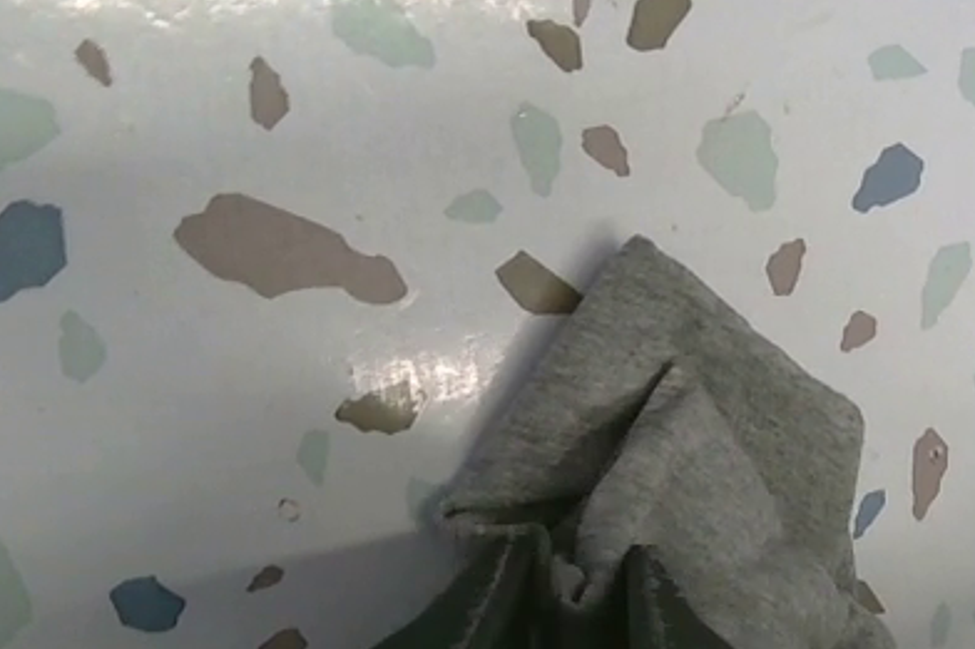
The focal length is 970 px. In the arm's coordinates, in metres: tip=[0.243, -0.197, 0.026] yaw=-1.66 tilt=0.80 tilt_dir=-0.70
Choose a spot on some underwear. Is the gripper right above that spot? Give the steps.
Underwear: at (695, 466)
Where the gripper would land: (577, 563)
Offset right in the picture ≈ 0.023 m
Offset up in the picture ≈ 0.011 m
Picture right, in the arm's axes = (cos(yaw), sin(yaw)) = (cos(-1.66), sin(-1.66)) = (-0.089, -0.996)
Picture up, in the arm's axes = (-sin(yaw), cos(yaw)) = (0.996, -0.089)
Move = offset right · picture right + offset up · picture up = 0.023 · (-0.089, -0.996) + 0.011 · (0.996, -0.089) = (0.009, -0.024) m
New position = tip + move = (0.243, -0.197) + (0.009, -0.024) = (0.252, -0.221) m
Distance to move = √(0.009² + (-0.024)²) = 0.026 m
Lined up (within 0.02 m)? 0.026 ≥ 0.02, so no
